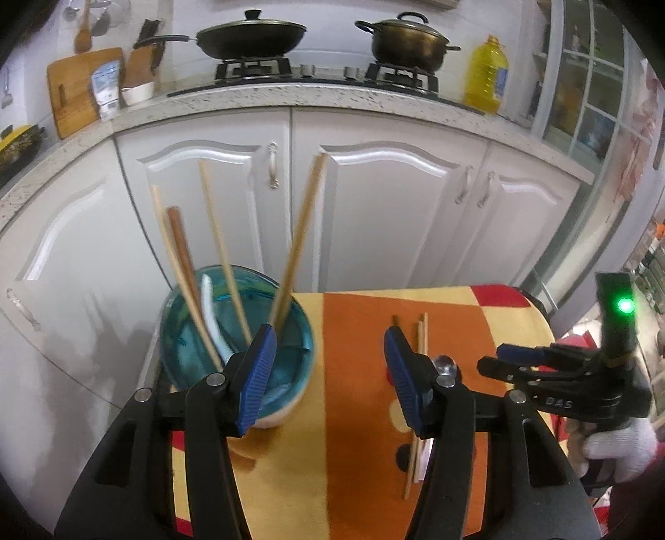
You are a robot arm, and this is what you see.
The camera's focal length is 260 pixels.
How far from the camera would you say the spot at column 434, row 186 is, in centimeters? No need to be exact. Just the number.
55
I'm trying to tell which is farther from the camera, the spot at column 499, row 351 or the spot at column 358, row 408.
spot at column 358, row 408
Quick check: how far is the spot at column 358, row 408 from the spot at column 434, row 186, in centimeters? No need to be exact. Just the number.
51
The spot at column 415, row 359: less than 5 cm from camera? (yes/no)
no
